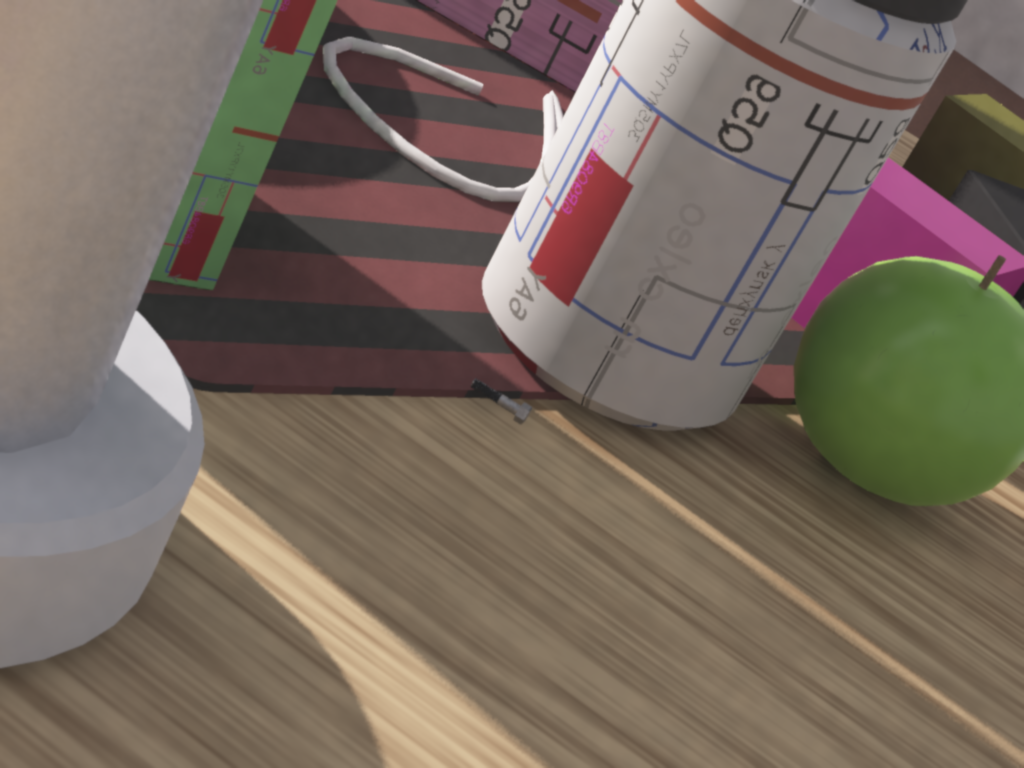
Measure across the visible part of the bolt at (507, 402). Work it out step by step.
Real span ≈ 1.7 cm
Edges: (474, 381), (527, 416)
Apparent span = √((527 - 474)² + (416 - 381)²) = 64 px
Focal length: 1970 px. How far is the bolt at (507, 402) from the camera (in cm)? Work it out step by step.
Distance from the camera = focal length · real span / apparent span = 1970 · 1.7 / 64 = 52.3 cm
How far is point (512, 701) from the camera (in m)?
0.414
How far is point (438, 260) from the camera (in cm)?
56.0
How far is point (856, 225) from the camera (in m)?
0.617
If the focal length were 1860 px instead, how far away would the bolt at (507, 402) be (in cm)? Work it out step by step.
Distance from the camera = focal length · real span / apparent span = 1860 · 1.7 / 64 = 49.4 cm
